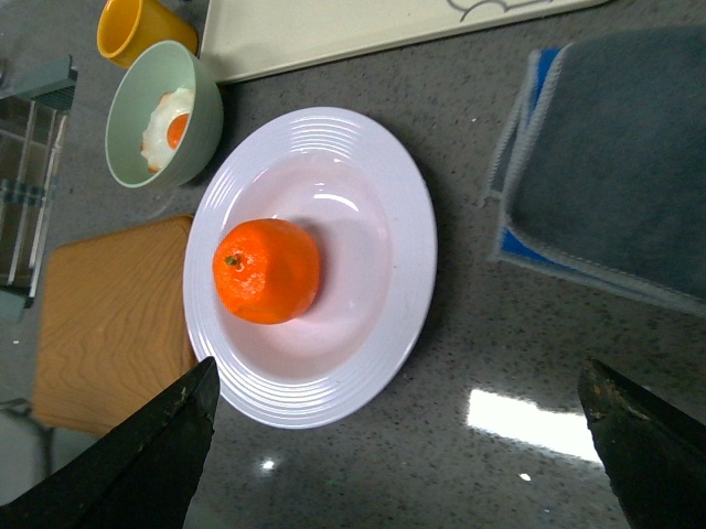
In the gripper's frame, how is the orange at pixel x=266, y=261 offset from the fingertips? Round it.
left by 6 cm, then down by 7 cm, then forward by 17 cm

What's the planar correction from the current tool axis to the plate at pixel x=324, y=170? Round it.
left by 3 cm, then down by 3 cm

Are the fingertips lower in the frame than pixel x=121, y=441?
no

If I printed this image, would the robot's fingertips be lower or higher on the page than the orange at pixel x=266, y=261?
lower

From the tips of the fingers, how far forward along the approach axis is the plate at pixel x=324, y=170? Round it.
24 cm

